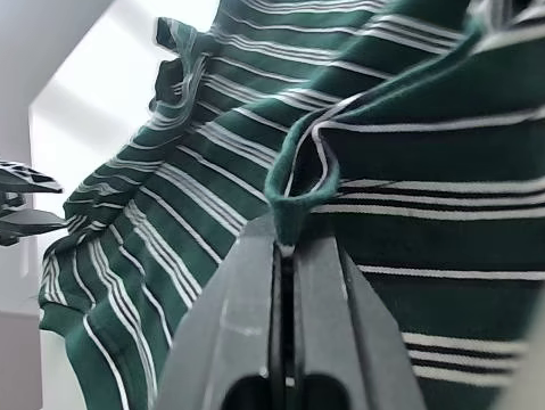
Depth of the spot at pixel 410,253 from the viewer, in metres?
Roughly 0.099 m.

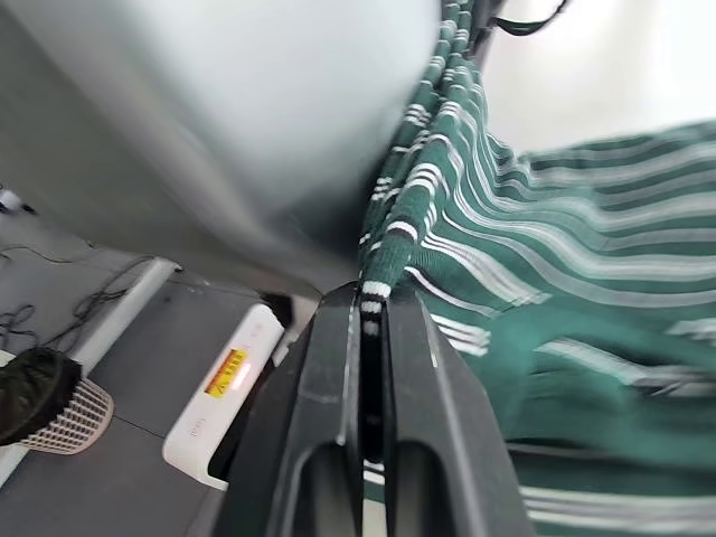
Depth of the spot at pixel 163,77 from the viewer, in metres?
Roughly 0.088 m.

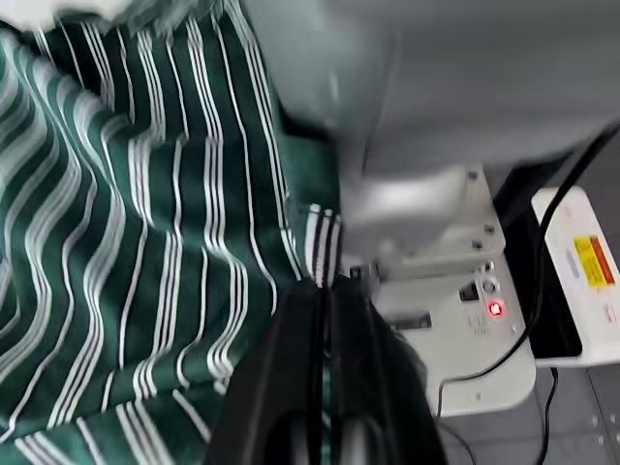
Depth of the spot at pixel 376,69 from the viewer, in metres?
Roughly 0.065 m.

